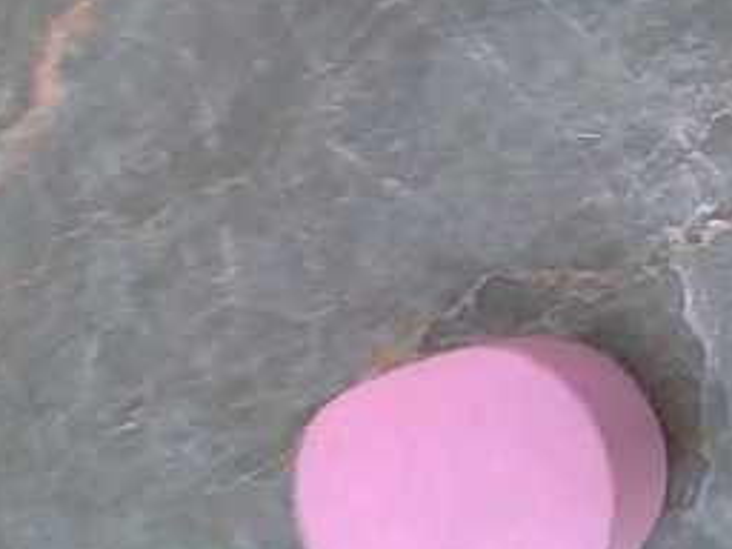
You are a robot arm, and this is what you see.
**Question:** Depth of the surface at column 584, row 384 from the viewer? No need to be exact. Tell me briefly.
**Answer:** 156 millimetres, roughly.

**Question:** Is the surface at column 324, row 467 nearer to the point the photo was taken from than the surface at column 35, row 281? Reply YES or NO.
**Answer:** YES

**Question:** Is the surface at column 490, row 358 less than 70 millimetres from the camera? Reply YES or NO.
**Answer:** NO

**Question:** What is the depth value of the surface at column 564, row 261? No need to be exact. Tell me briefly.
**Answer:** Estimated at 179 millimetres.

